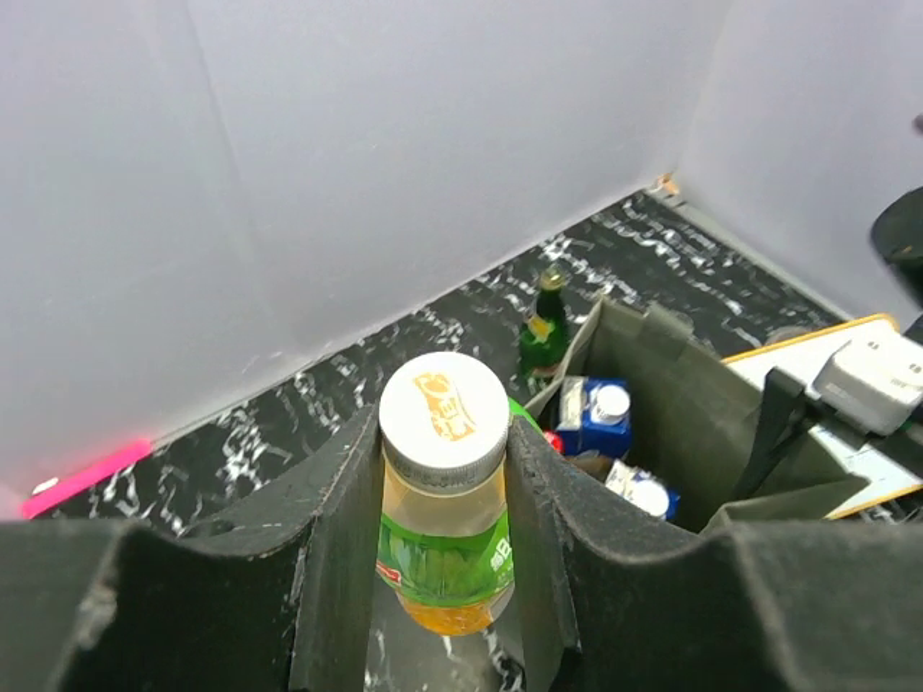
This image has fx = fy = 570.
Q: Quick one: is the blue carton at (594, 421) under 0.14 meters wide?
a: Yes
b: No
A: a
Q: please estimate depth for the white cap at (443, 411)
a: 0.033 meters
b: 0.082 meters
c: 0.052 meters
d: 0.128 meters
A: d
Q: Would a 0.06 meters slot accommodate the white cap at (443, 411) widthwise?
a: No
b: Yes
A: b
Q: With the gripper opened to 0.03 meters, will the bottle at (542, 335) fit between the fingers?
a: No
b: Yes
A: a
